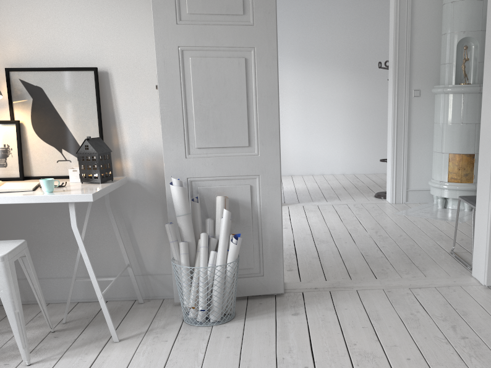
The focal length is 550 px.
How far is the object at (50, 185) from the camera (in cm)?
265.4
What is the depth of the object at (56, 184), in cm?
280.3
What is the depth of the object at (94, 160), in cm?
296.3
